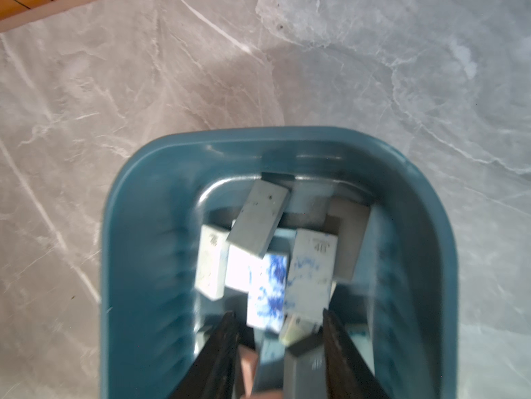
Measured at the fingertips, my distance to the dark teal storage box @ (181,185) is 102 millimeters.
